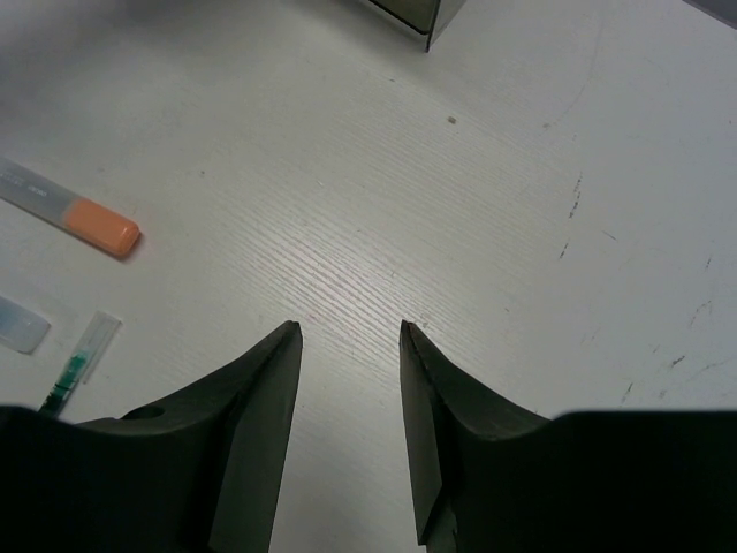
How far must you still advance to be level with the orange-and-grey marker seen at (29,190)? Use a full sentence.

Along where the gripper points, the separation between its tips and the orange-and-grey marker is 5.8 inches.

How far must you still advance to be level with the green pen? Use a full sentence.

Along where the gripper points, the separation between its tips and the green pen is 2.9 inches.

With respect to the gripper, is the green pen located on the left or on the right? Use a full sentence.

The lateral correction needed for the green pen is to the left.

